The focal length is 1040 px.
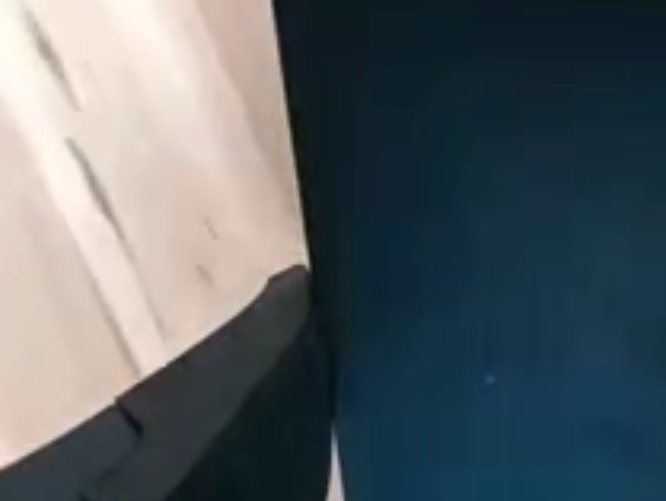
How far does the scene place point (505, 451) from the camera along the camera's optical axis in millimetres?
105

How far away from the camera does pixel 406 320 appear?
9.7 centimetres

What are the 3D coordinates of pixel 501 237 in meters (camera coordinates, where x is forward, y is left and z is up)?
(0.090, -0.015, 0.001)

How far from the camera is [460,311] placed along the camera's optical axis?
0.096m

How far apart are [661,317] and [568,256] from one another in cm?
1.1

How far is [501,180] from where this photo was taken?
0.087 meters

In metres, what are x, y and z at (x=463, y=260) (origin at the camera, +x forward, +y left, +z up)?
(0.092, -0.012, -0.001)

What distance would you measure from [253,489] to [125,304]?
24.6 centimetres

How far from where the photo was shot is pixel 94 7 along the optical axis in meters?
0.309

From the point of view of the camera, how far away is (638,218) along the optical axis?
0.285 feet

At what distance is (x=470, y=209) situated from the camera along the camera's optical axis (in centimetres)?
8.9

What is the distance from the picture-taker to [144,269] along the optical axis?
318 millimetres

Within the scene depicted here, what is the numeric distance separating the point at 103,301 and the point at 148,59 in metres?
0.072

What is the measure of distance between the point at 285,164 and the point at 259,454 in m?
0.243

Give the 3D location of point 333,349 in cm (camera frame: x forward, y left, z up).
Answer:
(10.1, 0.0, -0.9)

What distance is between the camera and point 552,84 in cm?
8.1

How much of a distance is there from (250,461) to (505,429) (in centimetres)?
3.5
